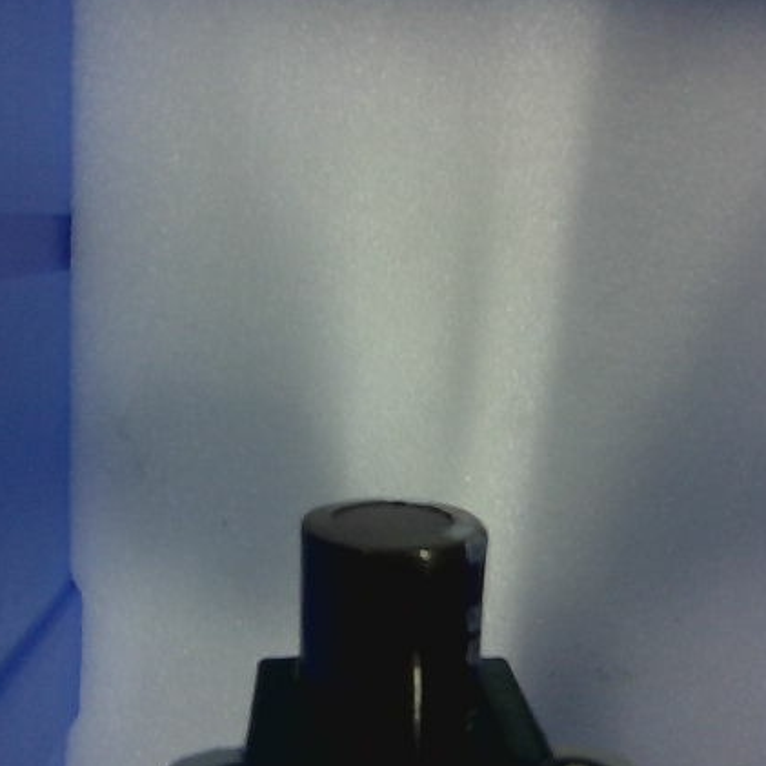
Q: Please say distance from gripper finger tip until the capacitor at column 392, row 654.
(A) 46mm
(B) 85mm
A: A
